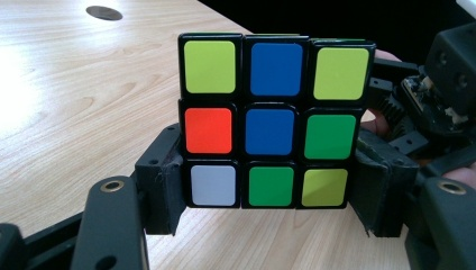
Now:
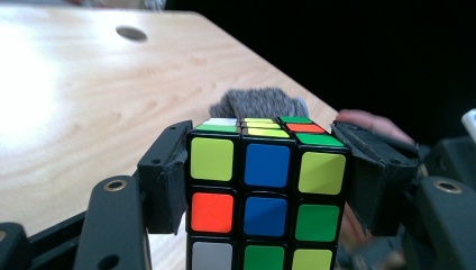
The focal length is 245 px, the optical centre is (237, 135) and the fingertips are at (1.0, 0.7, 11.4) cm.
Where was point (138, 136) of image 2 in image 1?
[115, 121]
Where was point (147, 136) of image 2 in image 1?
[125, 120]
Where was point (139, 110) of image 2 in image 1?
[115, 93]
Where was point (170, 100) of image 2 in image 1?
[150, 80]
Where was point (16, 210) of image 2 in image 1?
out of view
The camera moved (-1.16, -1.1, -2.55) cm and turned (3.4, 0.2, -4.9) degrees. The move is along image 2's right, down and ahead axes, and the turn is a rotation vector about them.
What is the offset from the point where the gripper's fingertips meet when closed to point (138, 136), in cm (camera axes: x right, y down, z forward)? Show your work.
In image 1: (115, 121)
Lens distortion: small
Without the rotation = (115, 121) rotated by (-3.4, -0.2, 4.9) degrees = (115, 125)
Parallax in x = 115 − 138 = -23 px
Pixels from centre = 115 − 237 = -122 px
Depth = (focal length × move right − pixels from centre × move ahead) ÷ parallax = (245 × (-1.16) − (-122) × (-2.55)) ÷ (-23) = (-284.2 − 311.1) ÷ (-23) = -595.3 ÷ (-23) = 25.9 cm
Right of the camera ≈ -10.6 cm
Down from the camera ≈ 0.2 cm
From the fingertips = (right, down, depth) − fingertips = (-10.6, 0.2, 25.9) − (1.0, 0.7, 11.4) = (-11.6, -0.5, 14.5) cm
Between the fingers? no
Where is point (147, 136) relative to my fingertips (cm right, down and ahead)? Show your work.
In image 1: (125, 120)
Lens distortion: small
Without the rotation = (125, 120) rotated by (-3.4, -0.2, 4.9) degrees = (125, 125)
Parallax in x = 125 − 147 = -22 px
Pixels from centre = 125 − 237 = -112 px
Depth = (focal length × move right − pixels from centre × move ahead) ÷ parallax = (245 × (-1.16) − (-112) × (-2.55)) ÷ (-22) = (-284.2 − 285.6) ÷ (-22) = -569.8 ÷ (-22) = 25.9 cm
Right of the camera = (x − centre x) × depth ÷ focal length = (147 − 237) × 25.9 ÷ 245 = -9.5 cm
Down from the camera = (y − centre y) × depth ÷ focal length = (136 − 135) × 25.9 ÷ 245 = 0.1 cm
From the fingertips = (right, down, depth) − fingertips = (-9.5, 0.1, 25.9) − (1.0, 0.7, 11.4) = (-10.5, -0.6, 14.5) cm
Between the fingers? no
